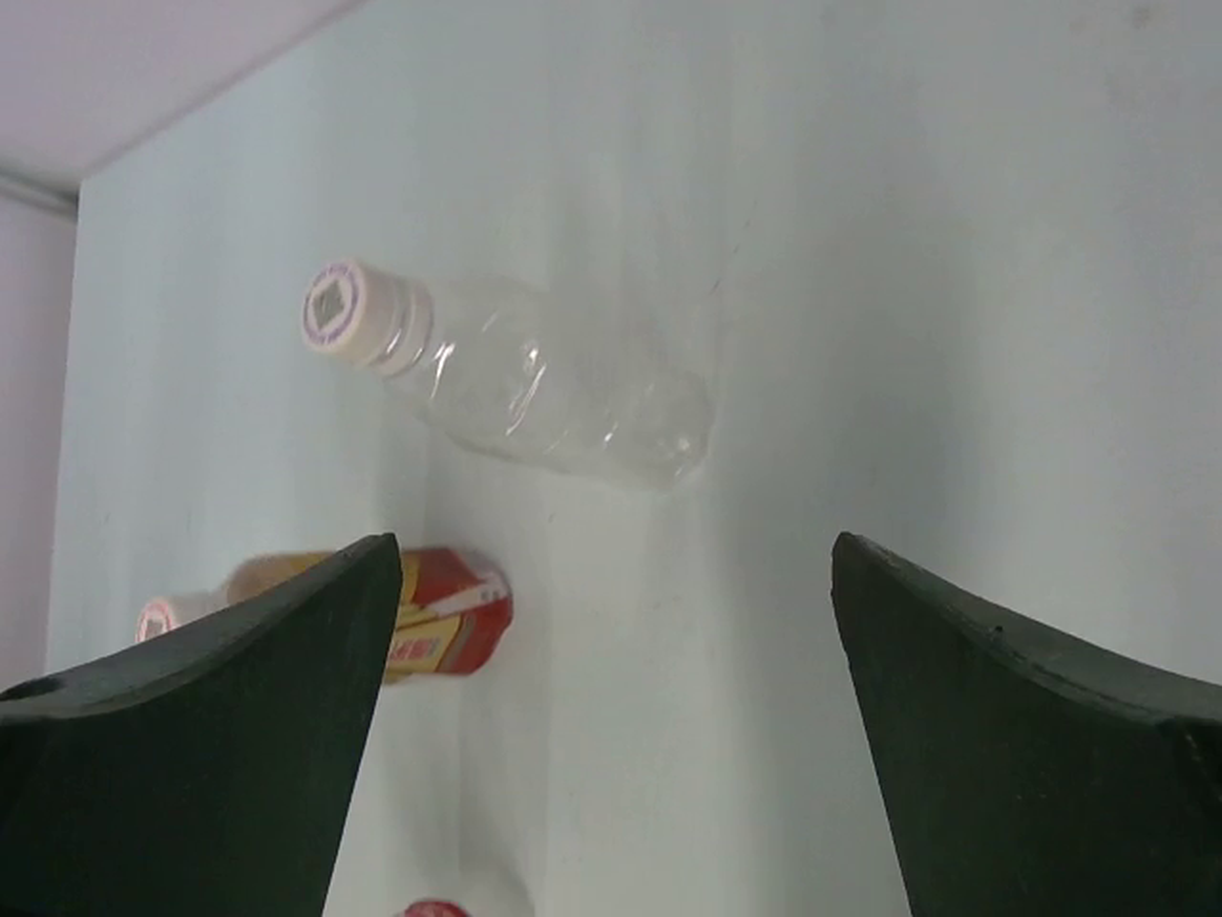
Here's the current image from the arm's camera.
the white cap at x=367, y=316 width, estimated - 3.6 cm.
nearer to lens (the bottle at x=489, y=373 / the white cap at x=367, y=316) - The white cap.
